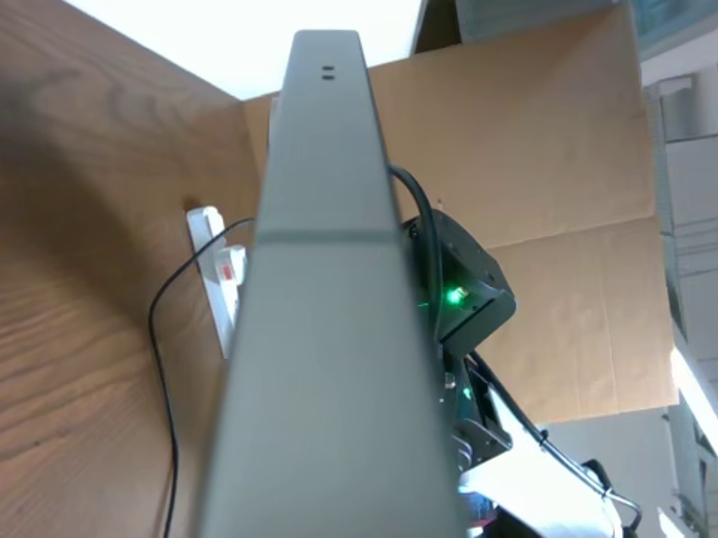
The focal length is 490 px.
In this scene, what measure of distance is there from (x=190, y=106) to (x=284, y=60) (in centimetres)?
19.3

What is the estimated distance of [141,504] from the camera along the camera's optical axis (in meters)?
0.08

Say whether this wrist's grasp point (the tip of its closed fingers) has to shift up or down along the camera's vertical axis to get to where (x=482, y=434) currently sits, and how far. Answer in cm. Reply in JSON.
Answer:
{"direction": "down", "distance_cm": 6.4}

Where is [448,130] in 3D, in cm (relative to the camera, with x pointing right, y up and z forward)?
(18.0, 28.1, 99.7)

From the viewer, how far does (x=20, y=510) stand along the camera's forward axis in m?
0.28

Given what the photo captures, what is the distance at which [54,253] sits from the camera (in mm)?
362

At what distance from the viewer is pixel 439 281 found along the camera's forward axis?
229 mm

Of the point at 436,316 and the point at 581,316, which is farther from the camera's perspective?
the point at 581,316

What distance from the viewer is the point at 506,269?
1036 millimetres

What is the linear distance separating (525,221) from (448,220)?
2.589 ft

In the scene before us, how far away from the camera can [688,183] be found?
9.508 ft

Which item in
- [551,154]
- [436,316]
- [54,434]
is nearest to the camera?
[436,316]

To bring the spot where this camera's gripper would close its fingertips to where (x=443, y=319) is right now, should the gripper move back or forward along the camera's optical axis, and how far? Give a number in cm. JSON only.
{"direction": "forward", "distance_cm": 14.1}

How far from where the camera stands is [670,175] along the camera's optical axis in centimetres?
290.1

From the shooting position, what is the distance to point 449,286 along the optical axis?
231mm

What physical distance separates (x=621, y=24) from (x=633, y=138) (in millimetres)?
213

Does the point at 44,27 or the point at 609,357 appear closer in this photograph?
the point at 44,27

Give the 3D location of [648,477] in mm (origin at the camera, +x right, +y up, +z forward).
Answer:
(2105, -1521, 3602)

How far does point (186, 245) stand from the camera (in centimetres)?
60.8

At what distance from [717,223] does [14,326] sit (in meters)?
3.50

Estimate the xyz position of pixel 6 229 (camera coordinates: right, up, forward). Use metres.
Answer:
(-0.240, 0.027, 0.317)

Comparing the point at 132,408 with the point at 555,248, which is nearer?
the point at 132,408

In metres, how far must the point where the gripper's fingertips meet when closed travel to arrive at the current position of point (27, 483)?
0.30

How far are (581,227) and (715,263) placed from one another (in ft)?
8.39

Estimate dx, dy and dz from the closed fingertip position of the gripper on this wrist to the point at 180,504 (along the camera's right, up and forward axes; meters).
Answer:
(-0.169, -0.196, 0.368)

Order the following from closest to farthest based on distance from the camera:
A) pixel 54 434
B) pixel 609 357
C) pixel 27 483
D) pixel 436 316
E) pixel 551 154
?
pixel 436 316 < pixel 27 483 < pixel 54 434 < pixel 551 154 < pixel 609 357

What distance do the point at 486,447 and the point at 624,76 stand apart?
91.7 cm
